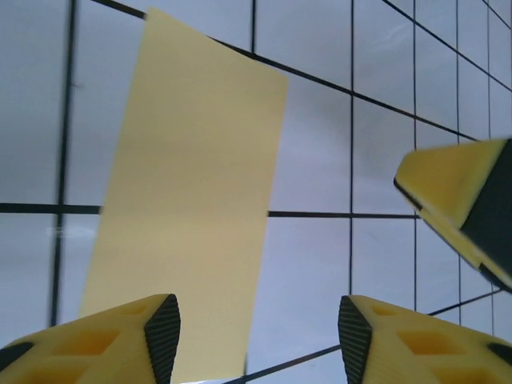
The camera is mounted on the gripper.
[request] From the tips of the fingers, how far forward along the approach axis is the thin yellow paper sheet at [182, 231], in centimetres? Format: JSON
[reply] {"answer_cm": 7.4}
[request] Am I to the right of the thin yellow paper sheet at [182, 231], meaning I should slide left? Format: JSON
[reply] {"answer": true}
